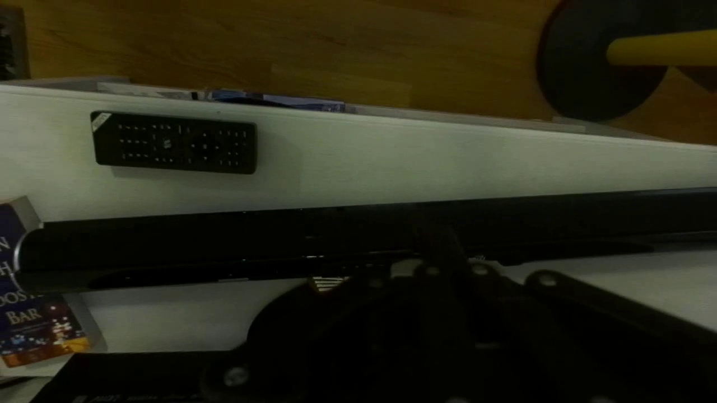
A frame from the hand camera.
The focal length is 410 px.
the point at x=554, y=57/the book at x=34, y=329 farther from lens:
the point at x=554, y=57
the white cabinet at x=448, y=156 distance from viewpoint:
47.3 cm
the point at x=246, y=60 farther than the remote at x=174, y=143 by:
59.1 cm
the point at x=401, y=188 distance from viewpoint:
48.2 cm
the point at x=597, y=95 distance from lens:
110.1 cm
